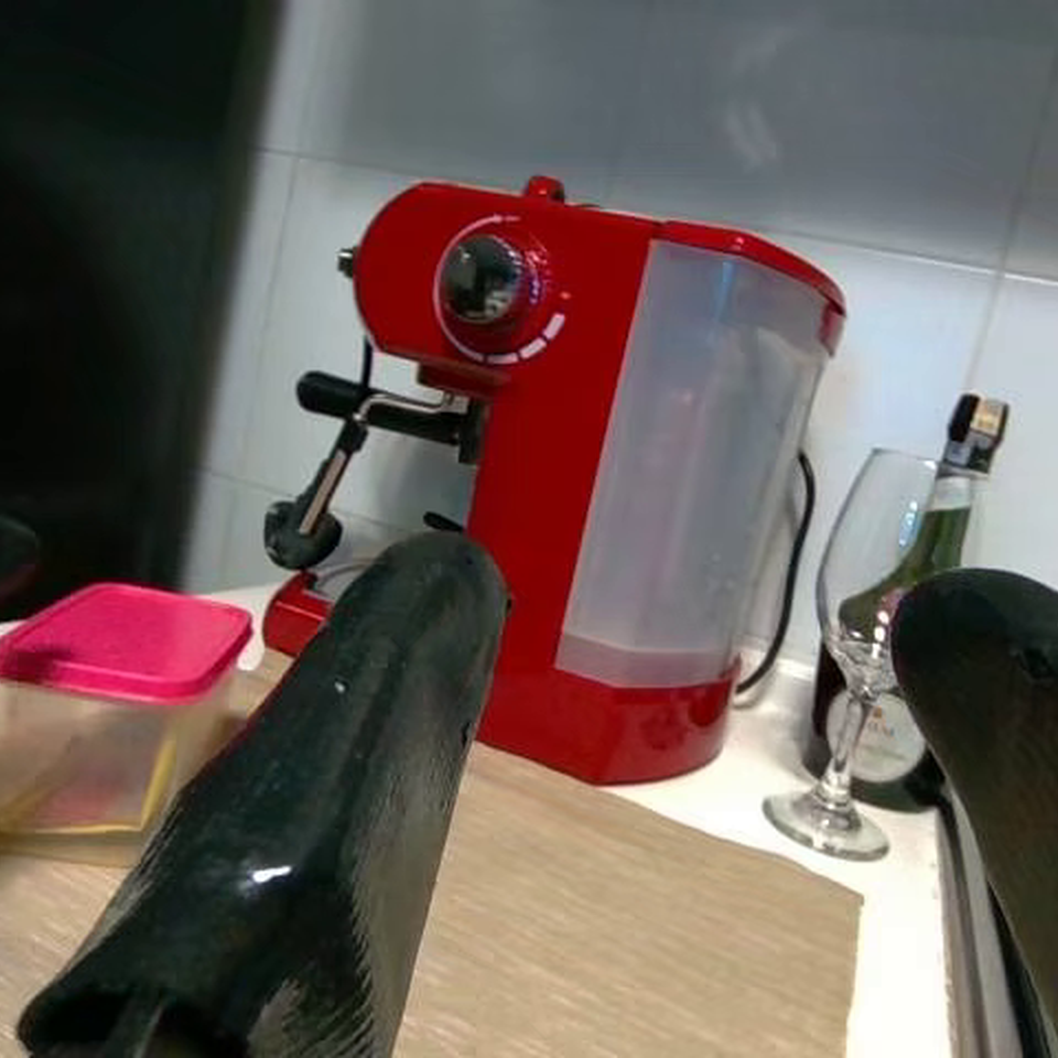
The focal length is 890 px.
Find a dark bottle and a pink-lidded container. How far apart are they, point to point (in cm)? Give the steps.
Dark bottle: at (895, 772), depth ≈ 49.8 cm
Pink-lidded container: at (113, 682), depth ≈ 28.0 cm
Gap across the image ≈ 32.7 cm
Depth gap = 49.8 − 28.0 = 21.8 cm
Straight-line distance = √(gap across the image² + depth gap²) = √(32.7² + 21.8²) = 39.3 cm
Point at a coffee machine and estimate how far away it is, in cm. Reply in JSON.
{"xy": [622, 364], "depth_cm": 43.7}
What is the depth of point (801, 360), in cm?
46.8
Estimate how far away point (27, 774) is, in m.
0.28
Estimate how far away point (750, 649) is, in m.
0.61
